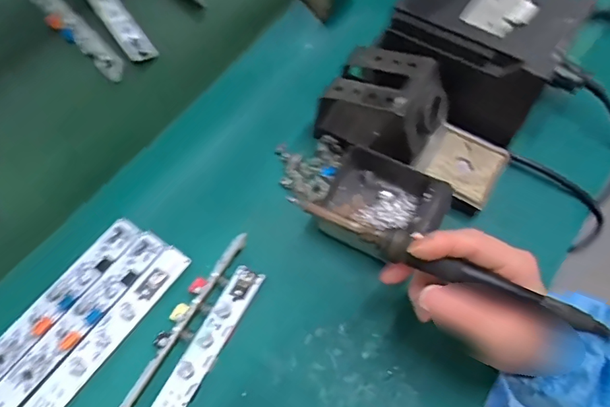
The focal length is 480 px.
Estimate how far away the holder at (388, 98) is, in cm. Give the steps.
Opposite edges: (328, 86), (445, 120)
Real span across the view ≈ 10.3 cm
Span in pixels = sqrt((445 - 328)^2 + (120 - 86)^2) = 122 px
Depth = focal length * real span / span in pixels = 480 * 10.3 / 122 = 40.5 cm
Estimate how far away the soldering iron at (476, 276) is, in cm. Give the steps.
Opposite edges: (302, 206), (609, 335)
Real span across the view ≈ 21.0 cm
Span in pixels = sqrt((609 - 302)^2 + (335 - 206)^2) = 333 px
Depth = focal length * real span / span in pixels = 480 * 21.0 / 333 = 30.3 cm
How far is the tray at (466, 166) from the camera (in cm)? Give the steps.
Opposite edges: (425, 145), (496, 183)
Real span across the view ≈ 7.1 cm
Span in pixels = sqrt((496 - 425)^2 + (183 - 145)^2) = 81 px
Depth = focal length * real span / span in pixels = 480 * 7.1 / 81 = 42.1 cm
